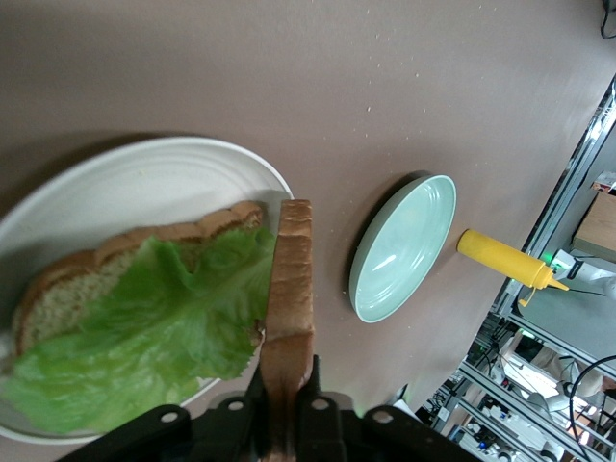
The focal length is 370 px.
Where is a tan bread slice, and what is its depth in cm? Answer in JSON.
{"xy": [285, 365], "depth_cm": 13.0}
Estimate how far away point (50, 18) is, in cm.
14.8
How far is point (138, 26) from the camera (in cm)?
17.0
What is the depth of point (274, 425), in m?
0.12
